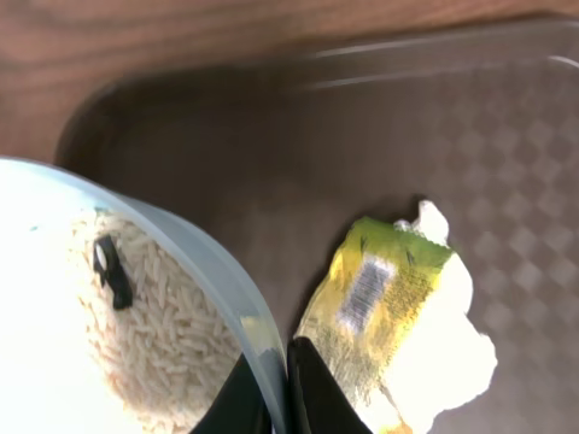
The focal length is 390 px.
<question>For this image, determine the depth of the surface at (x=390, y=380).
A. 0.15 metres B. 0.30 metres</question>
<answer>A.</answer>
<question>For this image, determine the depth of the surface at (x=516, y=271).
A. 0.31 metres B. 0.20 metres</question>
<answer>B.</answer>
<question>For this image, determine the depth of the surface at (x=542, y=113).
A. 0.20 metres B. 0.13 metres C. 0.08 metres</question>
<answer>A.</answer>
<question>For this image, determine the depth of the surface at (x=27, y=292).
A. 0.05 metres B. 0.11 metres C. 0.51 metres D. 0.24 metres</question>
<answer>B.</answer>
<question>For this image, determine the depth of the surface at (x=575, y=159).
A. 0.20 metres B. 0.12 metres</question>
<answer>A.</answer>
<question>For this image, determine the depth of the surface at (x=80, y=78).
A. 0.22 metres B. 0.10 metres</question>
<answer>A.</answer>
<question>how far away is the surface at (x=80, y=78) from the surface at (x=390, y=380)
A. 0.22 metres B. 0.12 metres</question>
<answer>A.</answer>
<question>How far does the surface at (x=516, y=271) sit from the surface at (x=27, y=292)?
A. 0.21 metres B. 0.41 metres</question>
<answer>A.</answer>
